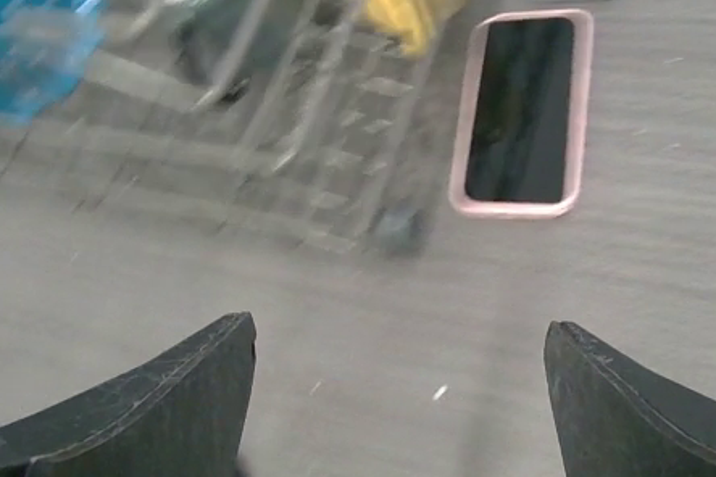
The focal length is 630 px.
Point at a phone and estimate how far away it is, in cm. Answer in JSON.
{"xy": [529, 58], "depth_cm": 42.3}
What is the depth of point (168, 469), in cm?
9.9
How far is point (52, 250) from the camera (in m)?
0.49
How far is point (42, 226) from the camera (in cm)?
50.6
